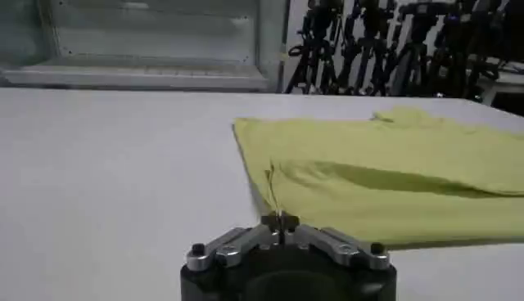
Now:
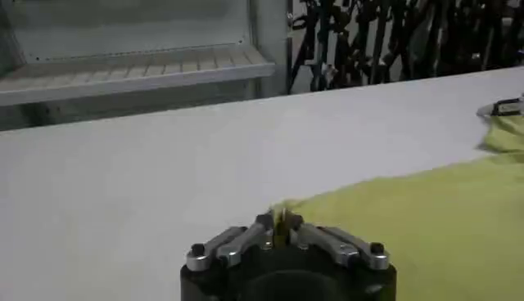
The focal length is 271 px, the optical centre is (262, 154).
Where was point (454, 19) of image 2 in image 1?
[427, 65]
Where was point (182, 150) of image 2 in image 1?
[190, 112]
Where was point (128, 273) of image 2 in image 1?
[154, 154]
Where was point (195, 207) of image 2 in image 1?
[196, 136]
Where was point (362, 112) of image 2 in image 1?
[321, 108]
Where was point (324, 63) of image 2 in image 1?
[313, 86]
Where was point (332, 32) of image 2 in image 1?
[320, 60]
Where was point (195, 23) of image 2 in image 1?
[208, 40]
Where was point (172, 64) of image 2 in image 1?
[184, 70]
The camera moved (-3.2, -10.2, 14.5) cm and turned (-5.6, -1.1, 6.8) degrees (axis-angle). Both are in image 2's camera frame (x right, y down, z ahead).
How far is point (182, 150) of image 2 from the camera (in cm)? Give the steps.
Match in image 1: (190, 112)
Lens distortion: small
Corrected for the turn = (190, 112) rotated by (5.6, 1.1, -6.8) degrees = (188, 93)
Shift in y = 93 - 150 = -57 px
Pixels from centre = 93 - 154 = -61 px
Depth = (focal length · move down - pixels from centre · move ahead) / shift = (271 · (-10.2) - (-61) · 14.5) / (-57) = (-2764.2 - (-884.5)) / (-57) = -1879.7 / (-57) = 33.0 cm
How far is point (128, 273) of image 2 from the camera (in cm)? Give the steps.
Match in image 1: (154, 154)
Lens distortion: small
Corrected for the turn = (154, 154) rotated by (5.6, 1.1, -6.8) degrees = (159, 140)
Shift in y = 140 - 273 = -133 px
Pixels from centre = 140 - 154 = -14 px
Depth = (focal length · move down - pixels from centre · move ahead) / shift = (271 · (-10.2) - (-14) · 14.5) / (-133) = (-2764.2 - (-203)) / (-133) = -2561.2 / (-133) = 19.3 cm
